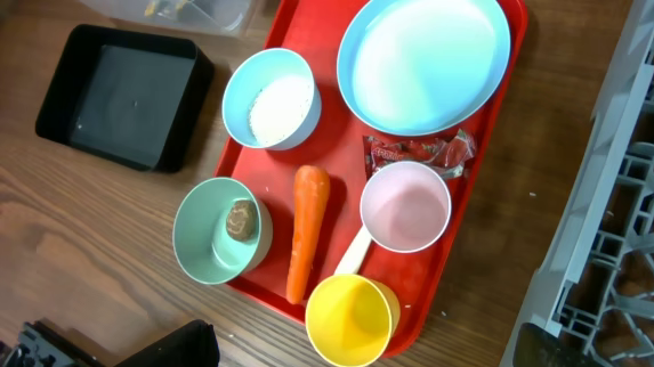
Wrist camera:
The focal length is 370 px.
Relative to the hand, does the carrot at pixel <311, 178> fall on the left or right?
Left.
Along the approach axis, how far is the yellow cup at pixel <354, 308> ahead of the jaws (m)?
Around 0.227 m.
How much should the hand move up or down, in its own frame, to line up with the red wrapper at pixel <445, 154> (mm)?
Down by 31 mm.
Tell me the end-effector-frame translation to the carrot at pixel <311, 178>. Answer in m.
Left by 0.055 m, down by 0.065 m and forward by 0.292 m.
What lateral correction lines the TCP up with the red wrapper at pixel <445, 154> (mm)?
Right by 78 mm.
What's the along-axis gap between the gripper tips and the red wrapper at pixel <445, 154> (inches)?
Around 10.5 in.
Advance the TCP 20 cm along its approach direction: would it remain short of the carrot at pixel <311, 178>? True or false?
True.
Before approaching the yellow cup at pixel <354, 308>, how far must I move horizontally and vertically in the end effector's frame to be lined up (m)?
Left by 0.009 m and down by 0.182 m.
